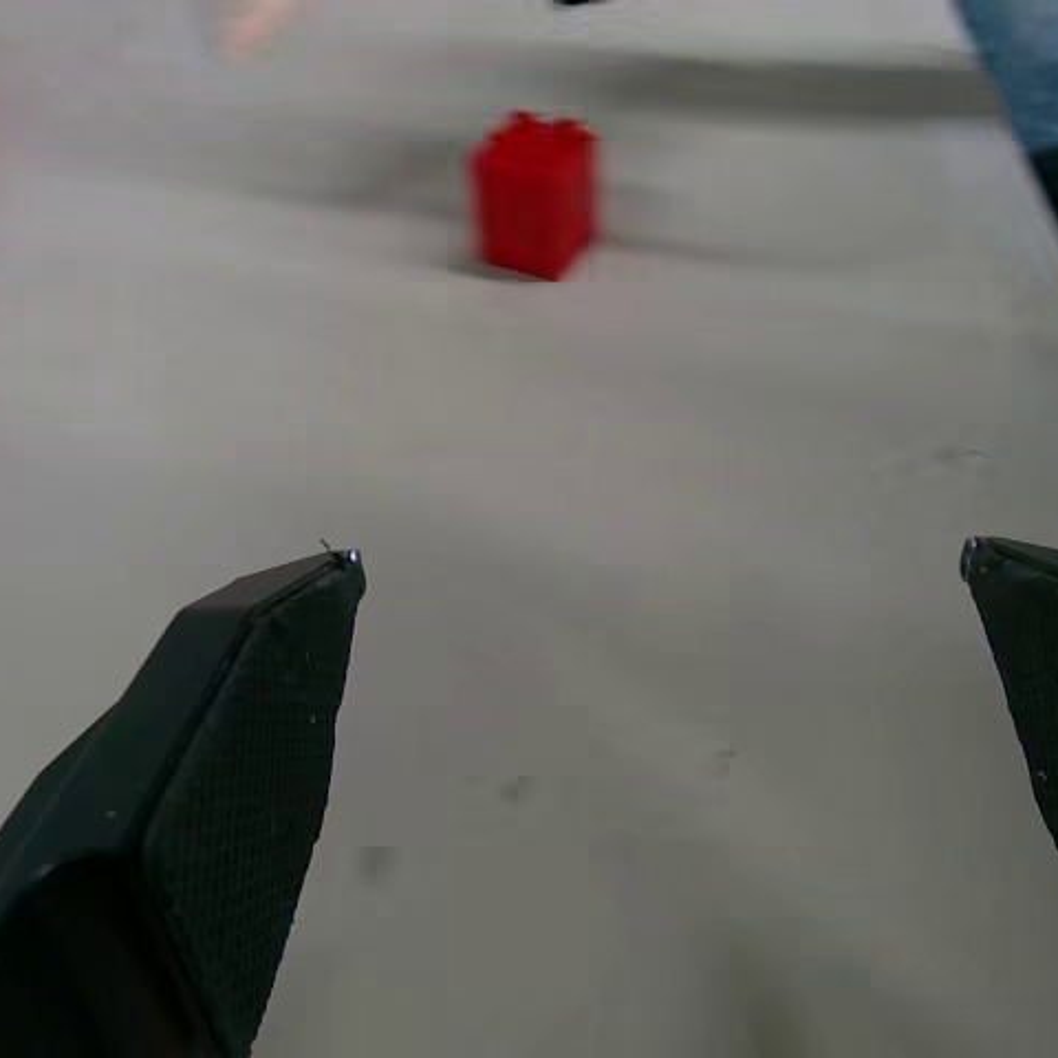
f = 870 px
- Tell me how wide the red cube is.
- approx. 43 millimeters
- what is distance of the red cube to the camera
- approx. 266 millimeters
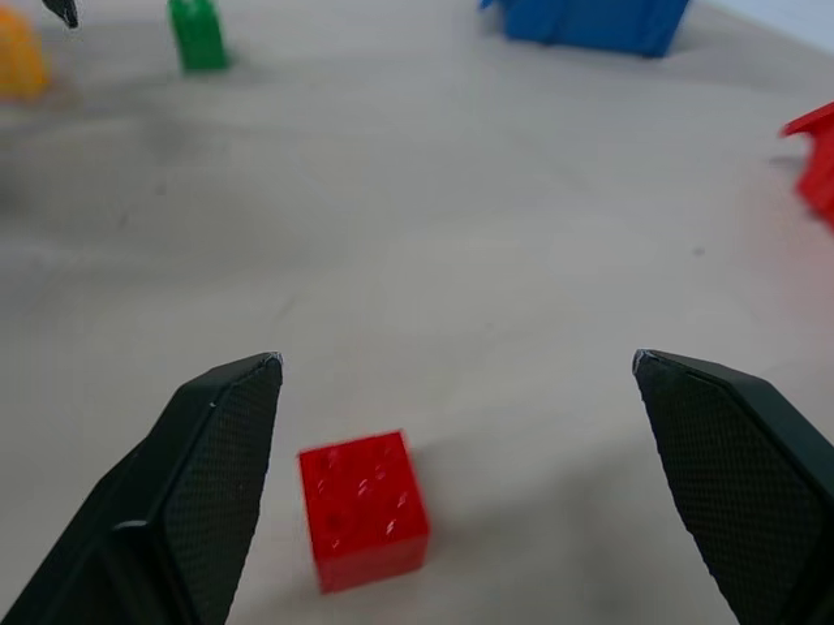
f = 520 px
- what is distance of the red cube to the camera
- approx. 127 millimeters
